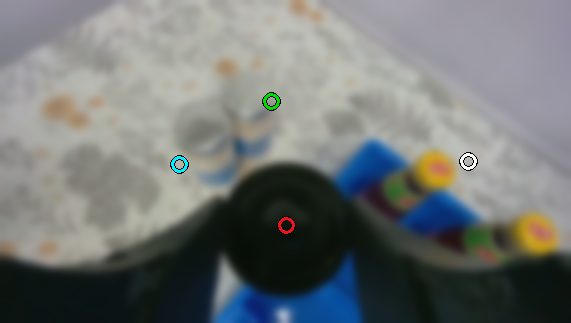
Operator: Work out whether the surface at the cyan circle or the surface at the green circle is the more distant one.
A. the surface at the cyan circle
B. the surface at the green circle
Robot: A
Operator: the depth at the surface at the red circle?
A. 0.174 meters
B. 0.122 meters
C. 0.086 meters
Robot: B
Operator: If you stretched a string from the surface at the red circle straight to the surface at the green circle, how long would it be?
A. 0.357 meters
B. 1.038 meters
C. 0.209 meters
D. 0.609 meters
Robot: C
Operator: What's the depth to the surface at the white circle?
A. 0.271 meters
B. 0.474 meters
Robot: B
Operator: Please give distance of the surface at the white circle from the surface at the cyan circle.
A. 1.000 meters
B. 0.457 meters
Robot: B
